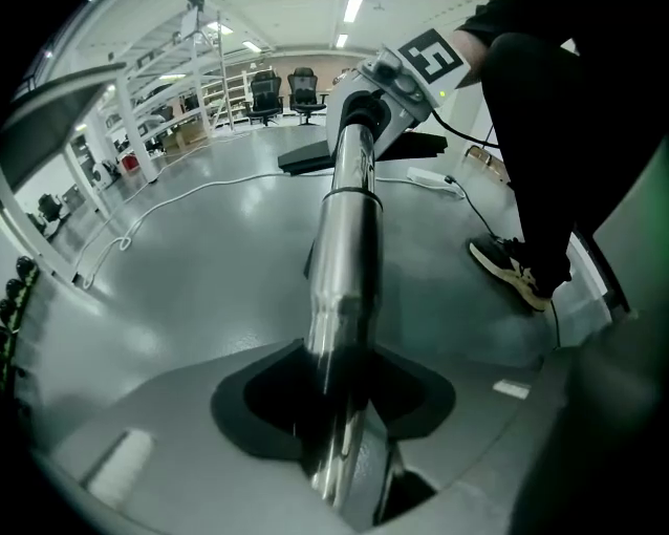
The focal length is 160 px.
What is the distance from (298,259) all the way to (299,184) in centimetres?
31.3

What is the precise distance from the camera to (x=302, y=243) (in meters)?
0.323

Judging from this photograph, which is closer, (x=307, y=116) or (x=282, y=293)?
(x=282, y=293)

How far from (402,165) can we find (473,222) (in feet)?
1.425

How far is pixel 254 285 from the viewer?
10.27 inches

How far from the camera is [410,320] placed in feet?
0.803

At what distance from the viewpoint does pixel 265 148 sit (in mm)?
738

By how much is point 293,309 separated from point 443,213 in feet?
1.711

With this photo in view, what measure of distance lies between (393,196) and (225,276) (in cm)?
50.6

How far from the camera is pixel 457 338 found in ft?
0.749

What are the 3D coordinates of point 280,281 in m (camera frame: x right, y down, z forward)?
(-0.095, 0.025, 0.270)

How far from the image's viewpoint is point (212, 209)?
0.389 meters

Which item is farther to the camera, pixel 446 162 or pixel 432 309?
pixel 446 162

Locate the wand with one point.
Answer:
(345, 240)

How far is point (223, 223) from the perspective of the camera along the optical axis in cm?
35.2

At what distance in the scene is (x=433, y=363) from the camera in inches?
8.10

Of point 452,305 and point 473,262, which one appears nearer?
point 452,305

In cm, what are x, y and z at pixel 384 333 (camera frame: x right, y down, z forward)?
(7.8, 10.3, 23.2)
